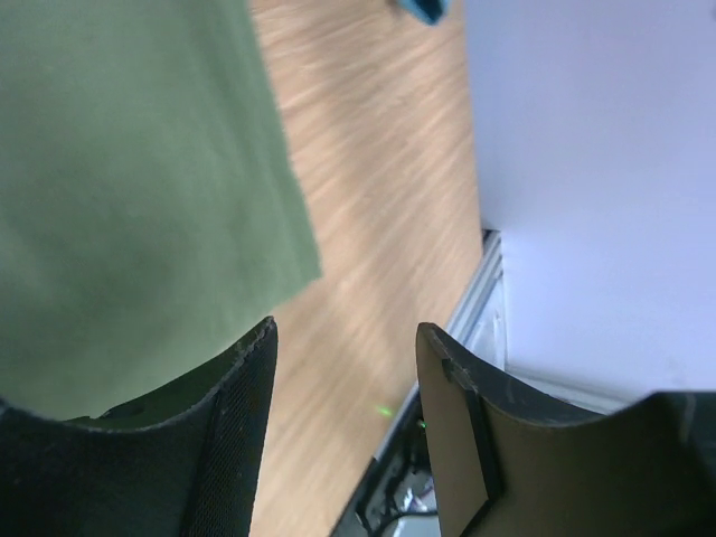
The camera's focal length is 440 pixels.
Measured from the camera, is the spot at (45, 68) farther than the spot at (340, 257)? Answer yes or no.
No
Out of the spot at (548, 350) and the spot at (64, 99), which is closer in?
The spot at (64, 99)
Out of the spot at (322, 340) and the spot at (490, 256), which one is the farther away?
The spot at (490, 256)
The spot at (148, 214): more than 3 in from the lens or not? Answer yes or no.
Yes
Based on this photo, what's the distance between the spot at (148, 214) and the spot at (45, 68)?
About 1.9 in
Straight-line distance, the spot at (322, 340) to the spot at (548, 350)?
About 20.3 in
